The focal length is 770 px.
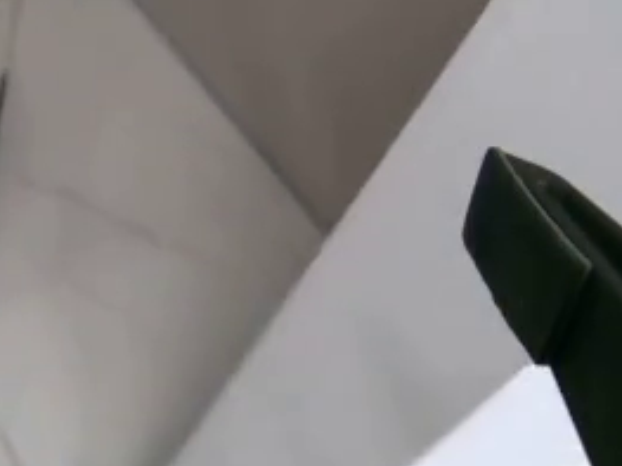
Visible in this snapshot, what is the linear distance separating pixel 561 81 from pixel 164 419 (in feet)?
2.256

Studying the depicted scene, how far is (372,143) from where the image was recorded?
117.1cm

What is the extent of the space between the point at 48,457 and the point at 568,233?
2.449 feet

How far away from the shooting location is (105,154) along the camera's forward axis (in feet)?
3.739

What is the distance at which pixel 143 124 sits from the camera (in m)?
1.230

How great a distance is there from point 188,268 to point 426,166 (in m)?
0.718

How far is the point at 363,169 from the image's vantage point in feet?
3.896

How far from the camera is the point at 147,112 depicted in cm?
125.6

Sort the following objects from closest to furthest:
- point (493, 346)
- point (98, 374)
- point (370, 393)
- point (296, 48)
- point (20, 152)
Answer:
1. point (493, 346)
2. point (370, 393)
3. point (98, 374)
4. point (20, 152)
5. point (296, 48)

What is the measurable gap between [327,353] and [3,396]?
507mm

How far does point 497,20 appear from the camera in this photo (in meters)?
0.354

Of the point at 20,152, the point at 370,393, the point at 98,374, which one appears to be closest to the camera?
the point at 370,393

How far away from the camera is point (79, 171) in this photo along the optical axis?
1090 mm

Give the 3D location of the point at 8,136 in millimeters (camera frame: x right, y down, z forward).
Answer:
(-446, -143, 1071)

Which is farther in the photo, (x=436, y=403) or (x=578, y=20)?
(x=436, y=403)

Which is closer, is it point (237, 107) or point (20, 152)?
point (20, 152)

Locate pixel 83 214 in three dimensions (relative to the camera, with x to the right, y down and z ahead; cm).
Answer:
(-31.7, -2.5, 104.0)

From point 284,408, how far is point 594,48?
285 mm

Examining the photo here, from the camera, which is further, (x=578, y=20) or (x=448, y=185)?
(x=448, y=185)

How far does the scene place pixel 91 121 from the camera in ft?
3.850

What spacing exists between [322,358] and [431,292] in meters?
0.095

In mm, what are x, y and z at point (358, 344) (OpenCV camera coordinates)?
(23, 62, 449)

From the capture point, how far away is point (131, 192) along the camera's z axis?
1.112 metres
